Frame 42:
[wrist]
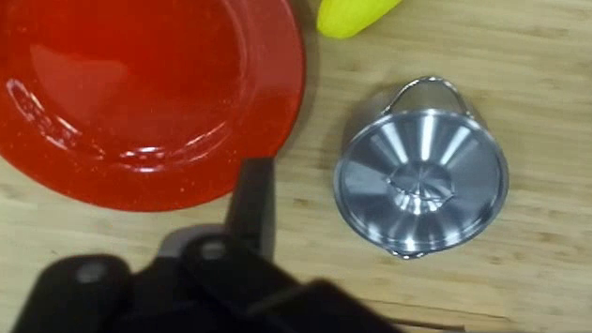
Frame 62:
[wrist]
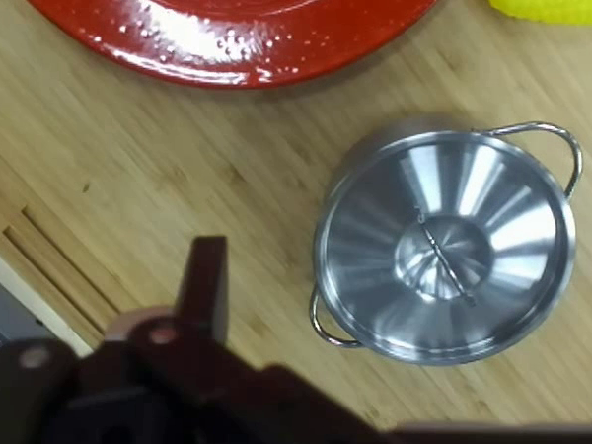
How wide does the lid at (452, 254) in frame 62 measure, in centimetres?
11.9
